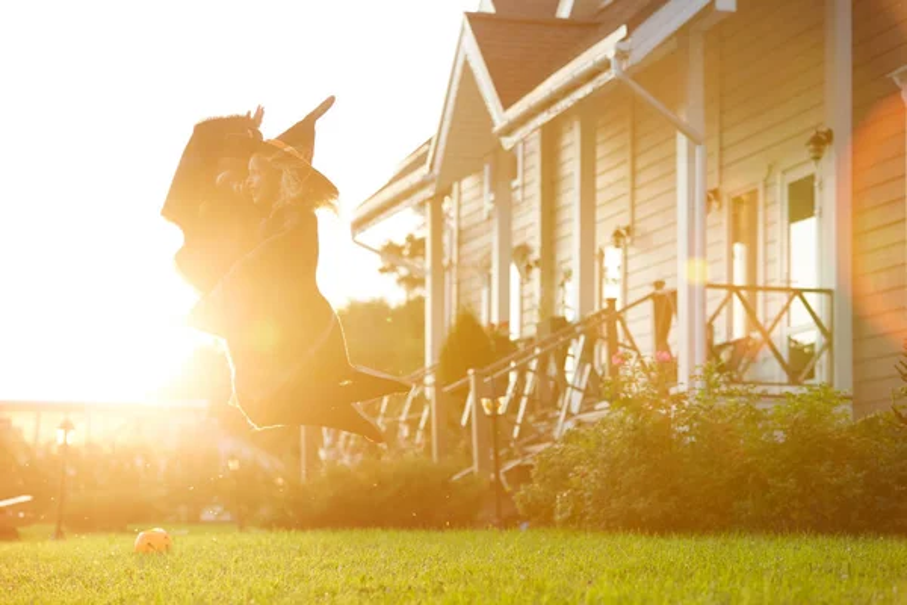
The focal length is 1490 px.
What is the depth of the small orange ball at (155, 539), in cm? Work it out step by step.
Edge pixels: (134, 541), (171, 541)
Actual size ≈ 34.0 cm
Size in pixels = 171 - 134 = 37 px
Distance from the camera = focal length × actual size / size in pixels = 1490 × 34.0 / 37 = 1369.2 cm
